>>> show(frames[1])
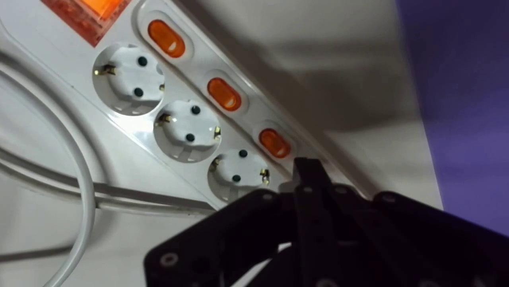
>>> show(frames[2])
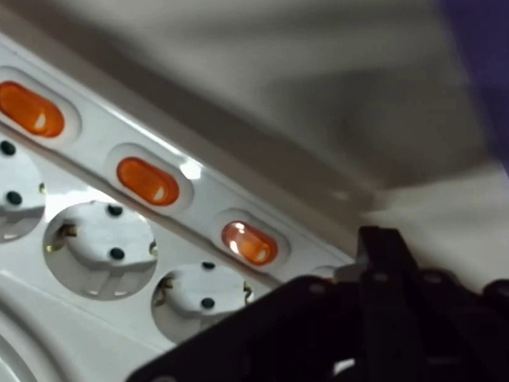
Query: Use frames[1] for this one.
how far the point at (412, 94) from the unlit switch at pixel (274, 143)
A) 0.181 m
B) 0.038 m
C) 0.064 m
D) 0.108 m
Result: D
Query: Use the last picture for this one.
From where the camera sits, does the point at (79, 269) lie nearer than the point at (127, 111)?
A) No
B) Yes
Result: A
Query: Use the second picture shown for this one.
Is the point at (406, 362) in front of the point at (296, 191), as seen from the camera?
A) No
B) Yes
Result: B
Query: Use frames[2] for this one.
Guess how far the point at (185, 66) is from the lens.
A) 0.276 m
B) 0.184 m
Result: B
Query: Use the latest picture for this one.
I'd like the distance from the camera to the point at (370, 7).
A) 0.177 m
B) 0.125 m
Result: A
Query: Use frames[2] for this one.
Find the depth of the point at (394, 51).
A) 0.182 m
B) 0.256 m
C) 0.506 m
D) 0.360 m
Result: A
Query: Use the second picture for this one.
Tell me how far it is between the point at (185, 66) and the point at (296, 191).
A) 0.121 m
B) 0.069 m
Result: B
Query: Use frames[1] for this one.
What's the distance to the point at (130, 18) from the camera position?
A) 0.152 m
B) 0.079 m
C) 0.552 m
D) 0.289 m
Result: A
